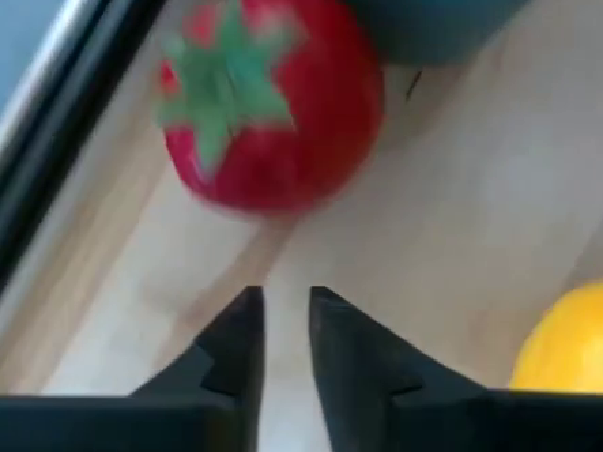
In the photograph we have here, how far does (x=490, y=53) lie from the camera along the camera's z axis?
16.7 centimetres

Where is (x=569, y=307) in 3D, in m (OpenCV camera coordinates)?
(0.074, 0.023, 0.131)

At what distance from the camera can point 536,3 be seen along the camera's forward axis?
0.167m

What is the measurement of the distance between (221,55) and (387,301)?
98 millimetres

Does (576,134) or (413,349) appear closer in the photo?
(413,349)

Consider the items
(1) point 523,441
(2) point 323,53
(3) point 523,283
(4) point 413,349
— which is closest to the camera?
(1) point 523,441

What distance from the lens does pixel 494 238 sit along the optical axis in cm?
15.8

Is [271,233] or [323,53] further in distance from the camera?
[271,233]

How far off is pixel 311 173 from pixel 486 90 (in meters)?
0.084

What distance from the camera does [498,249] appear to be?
158mm

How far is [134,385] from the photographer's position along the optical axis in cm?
16.2

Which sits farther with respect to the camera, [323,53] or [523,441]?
[323,53]

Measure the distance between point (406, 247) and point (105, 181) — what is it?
0.394ft

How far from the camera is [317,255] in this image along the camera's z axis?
16.3cm

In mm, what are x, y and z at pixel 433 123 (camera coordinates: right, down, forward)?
(47, -37, 165)

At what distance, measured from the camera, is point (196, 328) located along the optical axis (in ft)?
0.533

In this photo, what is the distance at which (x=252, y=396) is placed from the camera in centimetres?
6.5

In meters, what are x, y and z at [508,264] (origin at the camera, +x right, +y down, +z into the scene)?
(0.069, 0.013, 0.157)

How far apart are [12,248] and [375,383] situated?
163 mm

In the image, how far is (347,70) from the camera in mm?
119

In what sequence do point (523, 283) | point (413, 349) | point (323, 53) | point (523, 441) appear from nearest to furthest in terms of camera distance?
1. point (523, 441)
2. point (413, 349)
3. point (323, 53)
4. point (523, 283)

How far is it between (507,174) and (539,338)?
0.057m

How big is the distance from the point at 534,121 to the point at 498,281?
0.057 meters
